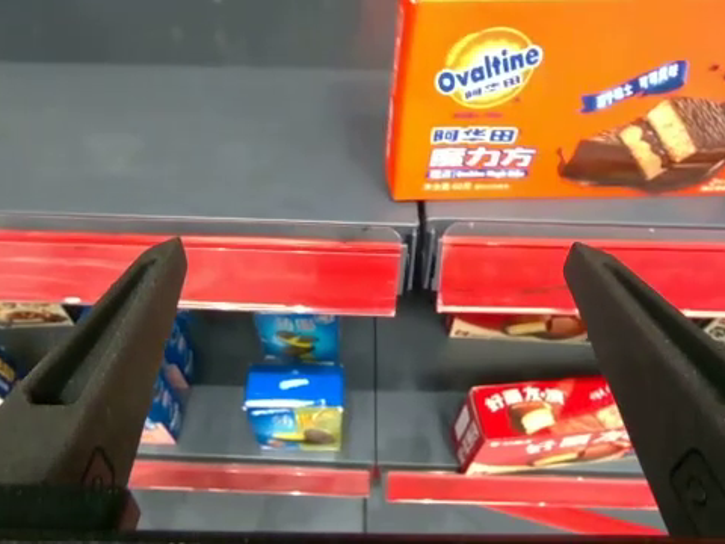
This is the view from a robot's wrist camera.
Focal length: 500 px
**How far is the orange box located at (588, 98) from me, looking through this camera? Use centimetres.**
20.0

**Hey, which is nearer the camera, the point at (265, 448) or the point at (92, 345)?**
point at (92, 345)

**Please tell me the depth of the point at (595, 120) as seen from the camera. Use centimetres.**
20.8

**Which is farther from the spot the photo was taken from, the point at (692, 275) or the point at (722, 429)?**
point at (692, 275)

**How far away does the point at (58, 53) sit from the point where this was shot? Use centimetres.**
32.4

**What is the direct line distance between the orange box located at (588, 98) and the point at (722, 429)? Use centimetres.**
16.0

